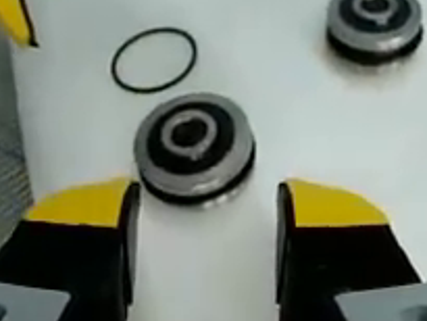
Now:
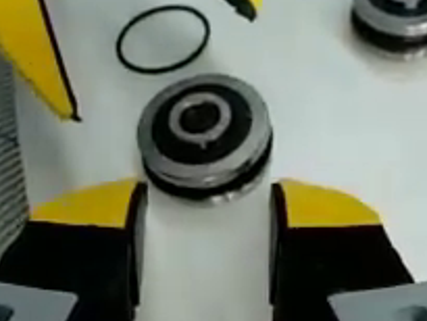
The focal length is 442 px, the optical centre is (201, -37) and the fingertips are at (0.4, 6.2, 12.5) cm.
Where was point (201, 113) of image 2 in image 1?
[190, 129]
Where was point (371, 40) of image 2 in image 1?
[346, 56]
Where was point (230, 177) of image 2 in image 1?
[218, 185]
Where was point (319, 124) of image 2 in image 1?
[299, 133]
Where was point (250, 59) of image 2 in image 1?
[233, 75]
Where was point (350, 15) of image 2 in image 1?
[326, 33]
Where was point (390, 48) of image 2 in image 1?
[364, 63]
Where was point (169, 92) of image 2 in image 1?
[161, 110]
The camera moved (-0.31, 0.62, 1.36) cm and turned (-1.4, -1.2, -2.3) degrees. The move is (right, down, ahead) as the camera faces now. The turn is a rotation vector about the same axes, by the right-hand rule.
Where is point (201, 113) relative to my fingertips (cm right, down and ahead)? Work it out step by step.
In image 1: (190, 129)
Lens distortion: small
Corrected for the turn = (190, 129) rotated by (1.4, 1.2, 2.3) degrees = (193, 116)
Parallax in x = 193 - 201 = -8 px, too small to triangulate
Depth by eye ≈ 13.1 cm
Right of the camera ≈ 0.0 cm
Down from the camera ≈ 4.6 cm
Offset = (right, down, depth) - fingertips = (0.0, 4.6, 13.1) - (0.4, 6.2, 12.5) = (-0.4, -1.6, 0.6) cm
If I closed now, would that point be between the fingertips? maybe
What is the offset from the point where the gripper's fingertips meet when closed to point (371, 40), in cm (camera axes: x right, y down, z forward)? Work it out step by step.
In image 1: (346, 56)
Lens distortion: too large to triangulate
Depth by eye ≈ 15.7 cm
Right of the camera ≈ 6.4 cm
Down from the camera ≈ 2.9 cm
Offset = (right, down, depth) - fingertips = (6.4, 2.9, 15.7) - (0.4, 6.2, 12.5) = (6.0, -3.3, 3.2) cm
If I closed now, would that point be between the fingertips? no
